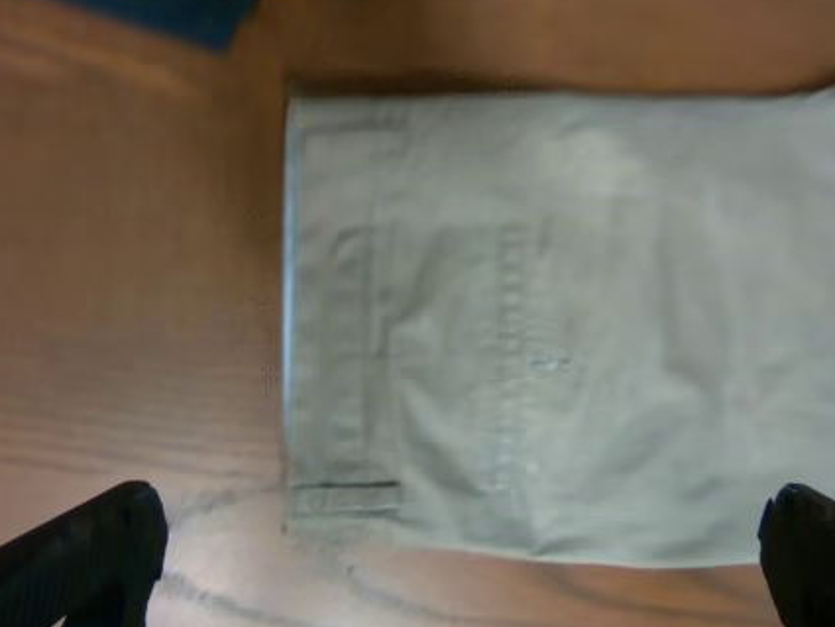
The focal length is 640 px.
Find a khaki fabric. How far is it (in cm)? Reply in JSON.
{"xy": [657, 305], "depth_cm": 37.3}
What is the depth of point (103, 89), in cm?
29.4
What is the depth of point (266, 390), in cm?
30.9
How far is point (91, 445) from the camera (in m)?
0.287
